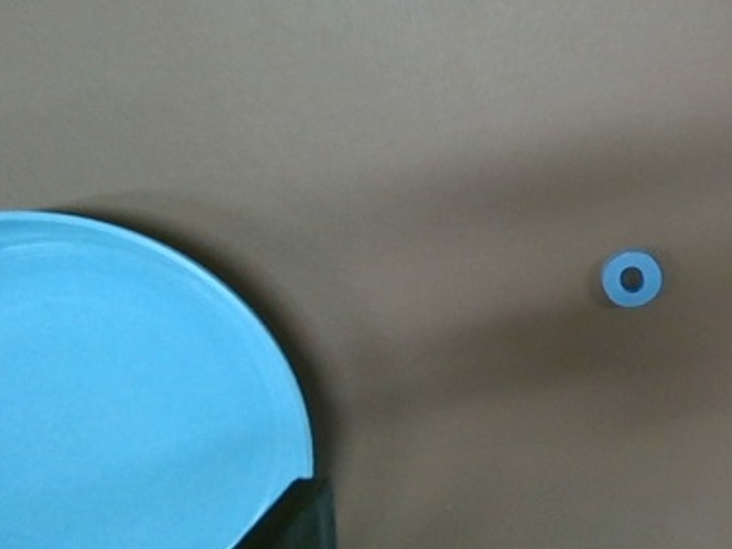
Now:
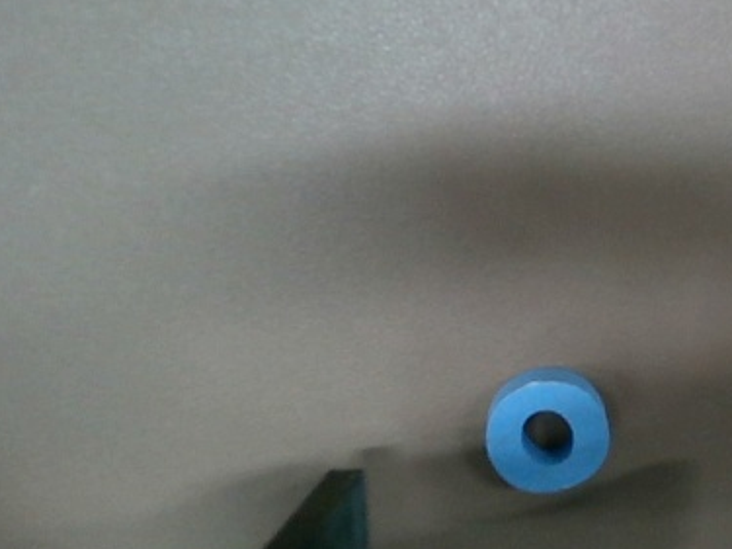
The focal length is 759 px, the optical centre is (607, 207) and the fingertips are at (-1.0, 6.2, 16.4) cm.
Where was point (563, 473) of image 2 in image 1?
[640, 296]
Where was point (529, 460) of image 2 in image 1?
[624, 291]
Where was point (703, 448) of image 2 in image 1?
[705, 286]
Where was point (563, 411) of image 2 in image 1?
[639, 266]
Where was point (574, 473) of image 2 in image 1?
[646, 296]
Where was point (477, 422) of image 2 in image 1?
[596, 275]
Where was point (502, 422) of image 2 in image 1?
[609, 274]
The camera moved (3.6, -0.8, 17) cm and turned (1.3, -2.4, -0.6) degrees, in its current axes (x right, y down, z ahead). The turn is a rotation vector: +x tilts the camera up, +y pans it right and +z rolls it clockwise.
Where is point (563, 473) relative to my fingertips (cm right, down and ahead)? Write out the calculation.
In image 1: (640, 296)
Lens distortion: small
Corrected for the turn = (640, 296) rotated by (-1.3, 2.4, 0.6) degrees = (671, 314)
Shift in y = 314 − 473 = -159 px
Pixels from centre = 314 − 207 = 107 px
Depth = (focal length × move down − pixels from centre × move ahead) ÷ shift = (759 × (-0.8) − 107 × 17) ÷ (-159) = (-607.2 − 1819) ÷ (-159) = -2426.2 ÷ (-159) = 15.3 cm
Right of the camera = (x − centre x) × depth ÷ focal length = (563 − 607) × 15.3 ÷ 759 = -0.9 cm
Down from the camera = (y − centre y) × depth ÷ focal length = (473 − 207) × 15.3 ÷ 759 = 5.4 cm
From the fingertips = (right, down, depth) − fingertips = (-0.9, 5.4, 15.3) − (-1.0, 6.2, 16.4) = (0.1, -0.8, -1.1) cm
Between the fingers? yes
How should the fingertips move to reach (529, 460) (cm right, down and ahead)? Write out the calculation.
In image 1: (624, 291)
Lens distortion: small
Corrected for the turn = (624, 291) rotated by (-1.3, 2.4, 0.6) degrees = (655, 309)
Shift in y = 309 − 460 = -151 px
Pixels from centre = 309 − 207 = 102 px
Depth = (focal length × move down − pixels from centre × move ahead) ÷ shift = (759 × (-0.8) − 102 × 17) ÷ (-151) = (-607.2 − 1734) ÷ (-151) = -2341.2 ÷ (-151) = 15.5 cm
Right of the camera = (x − centre x) × depth ÷ focal length = (529 − 607) × 15.5 ÷ 759 = -1.6 cm
Down from the camera = (y − centre y) × depth ÷ focal length = (460 − 207) × 15.5 ÷ 759 = 5.2 cm
From the fingertips = (right, down, depth) − fingertips = (-1.6, 5.2, 15.5) − (-1.0, 6.2, 16.4) = (-0.6, -1.0, -0.9) cm
Between the fingers? maybe
